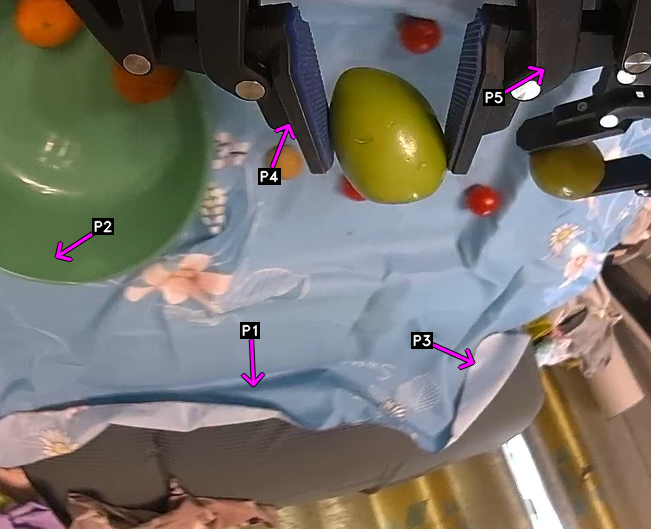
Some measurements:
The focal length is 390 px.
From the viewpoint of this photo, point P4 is 9.5 cm away.
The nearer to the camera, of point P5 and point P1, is point P5.
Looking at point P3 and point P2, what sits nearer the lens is point P2.
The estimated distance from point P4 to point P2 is 23.1 cm.
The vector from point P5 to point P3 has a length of 70.4 cm.
